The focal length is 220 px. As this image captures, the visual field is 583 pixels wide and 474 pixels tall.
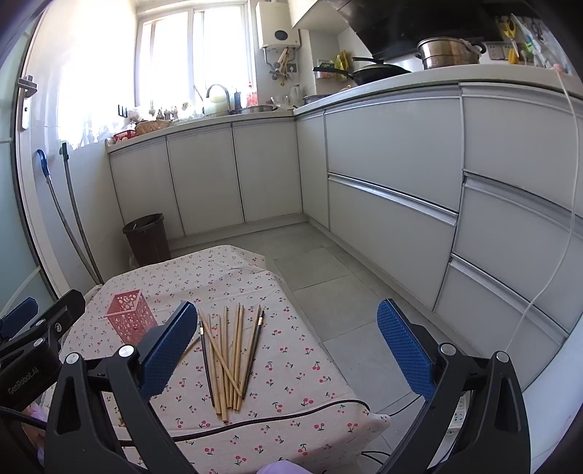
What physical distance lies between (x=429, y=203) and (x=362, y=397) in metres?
0.56

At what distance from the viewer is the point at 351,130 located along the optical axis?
31.27 inches

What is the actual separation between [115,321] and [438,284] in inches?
31.50

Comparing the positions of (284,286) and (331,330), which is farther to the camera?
(284,286)

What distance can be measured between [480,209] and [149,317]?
0.76m

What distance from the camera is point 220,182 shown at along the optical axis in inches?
50.76

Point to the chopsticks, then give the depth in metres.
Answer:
(230, 357), 0.341 metres

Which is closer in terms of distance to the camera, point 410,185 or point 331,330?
point 410,185

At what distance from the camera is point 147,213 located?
1.20 m

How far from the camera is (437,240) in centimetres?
52.8

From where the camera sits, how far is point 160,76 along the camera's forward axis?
1.34m

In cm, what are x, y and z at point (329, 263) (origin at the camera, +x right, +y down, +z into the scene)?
(20.5, 11.0, 108.5)

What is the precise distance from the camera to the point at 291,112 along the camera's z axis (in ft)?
4.04

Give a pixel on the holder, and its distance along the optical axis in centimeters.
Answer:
(131, 320), 31.6 centimeters

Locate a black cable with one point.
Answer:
[278, 418]

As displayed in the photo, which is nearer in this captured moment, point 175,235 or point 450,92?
point 450,92

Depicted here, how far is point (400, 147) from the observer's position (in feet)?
1.90

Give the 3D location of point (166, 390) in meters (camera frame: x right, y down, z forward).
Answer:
(-0.199, 0.246, 0.268)

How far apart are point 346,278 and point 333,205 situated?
1.224 ft

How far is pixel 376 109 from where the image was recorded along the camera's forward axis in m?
0.61
